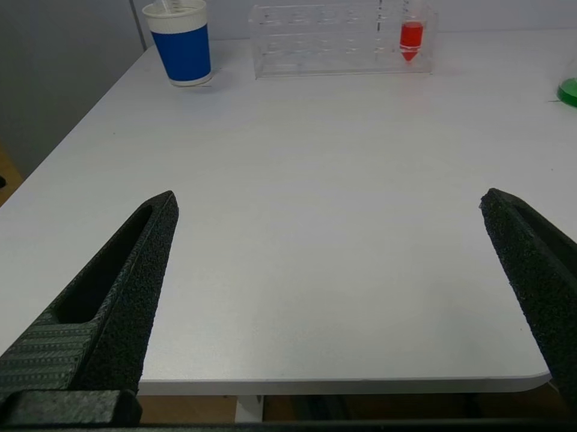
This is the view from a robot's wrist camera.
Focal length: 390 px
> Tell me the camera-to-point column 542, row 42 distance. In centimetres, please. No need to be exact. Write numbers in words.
fifty-eight centimetres
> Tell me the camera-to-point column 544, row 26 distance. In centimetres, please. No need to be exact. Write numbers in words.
sixty-three centimetres
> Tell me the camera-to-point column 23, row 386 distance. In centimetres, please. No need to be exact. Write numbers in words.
six centimetres
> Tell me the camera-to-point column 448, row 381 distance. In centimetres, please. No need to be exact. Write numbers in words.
twenty-one centimetres
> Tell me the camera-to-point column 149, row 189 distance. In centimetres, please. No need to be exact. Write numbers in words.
thirty-six centimetres
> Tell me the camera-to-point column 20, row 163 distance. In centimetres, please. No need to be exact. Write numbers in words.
one hundred two centimetres
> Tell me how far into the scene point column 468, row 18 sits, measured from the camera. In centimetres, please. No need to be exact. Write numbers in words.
sixty-three centimetres
